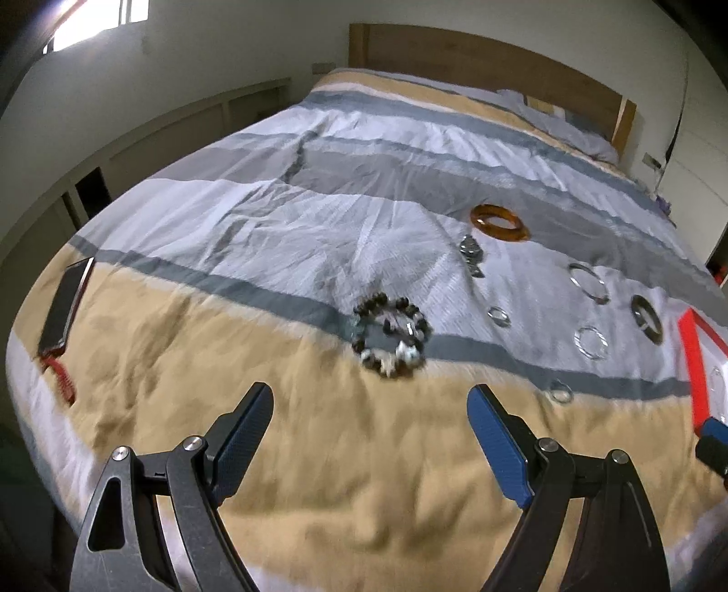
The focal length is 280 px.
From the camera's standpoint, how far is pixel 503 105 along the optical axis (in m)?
0.983

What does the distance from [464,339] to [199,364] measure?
0.665ft

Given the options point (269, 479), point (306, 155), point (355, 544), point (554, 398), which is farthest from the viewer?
point (306, 155)

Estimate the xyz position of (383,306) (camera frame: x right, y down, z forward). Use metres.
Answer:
(0.011, -0.003, 0.224)

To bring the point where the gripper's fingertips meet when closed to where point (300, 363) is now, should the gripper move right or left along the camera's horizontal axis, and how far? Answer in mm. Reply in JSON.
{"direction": "left", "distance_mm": 48}

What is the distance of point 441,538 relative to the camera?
4.71 inches

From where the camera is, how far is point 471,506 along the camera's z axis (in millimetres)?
130

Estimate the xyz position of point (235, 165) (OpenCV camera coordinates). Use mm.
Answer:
(-236, -253, 403)

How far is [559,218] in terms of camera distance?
0.363 m

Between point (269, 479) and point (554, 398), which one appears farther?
point (554, 398)

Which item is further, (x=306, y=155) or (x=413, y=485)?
(x=306, y=155)

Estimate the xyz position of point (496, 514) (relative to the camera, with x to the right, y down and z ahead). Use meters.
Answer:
(0.077, 0.125, 0.125)

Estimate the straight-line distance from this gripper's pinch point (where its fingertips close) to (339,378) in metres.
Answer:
0.058

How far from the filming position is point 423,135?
22.91 inches

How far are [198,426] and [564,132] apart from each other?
1724mm

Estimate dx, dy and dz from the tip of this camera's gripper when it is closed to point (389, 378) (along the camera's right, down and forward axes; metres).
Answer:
(0.013, 0.011, 0.055)

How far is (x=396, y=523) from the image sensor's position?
12.5cm

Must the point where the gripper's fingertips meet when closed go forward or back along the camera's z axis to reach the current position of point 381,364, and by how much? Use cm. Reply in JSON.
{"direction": "forward", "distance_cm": 6.1}

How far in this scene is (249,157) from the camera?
427 millimetres

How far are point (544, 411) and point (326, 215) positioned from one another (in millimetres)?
290

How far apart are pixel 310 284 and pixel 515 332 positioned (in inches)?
7.06

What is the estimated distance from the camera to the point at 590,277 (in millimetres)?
277

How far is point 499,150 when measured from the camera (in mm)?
588

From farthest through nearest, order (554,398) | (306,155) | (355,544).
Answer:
(306,155)
(554,398)
(355,544)

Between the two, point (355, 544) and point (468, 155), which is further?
point (468, 155)

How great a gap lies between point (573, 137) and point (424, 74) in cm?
89.4

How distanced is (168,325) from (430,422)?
220 millimetres
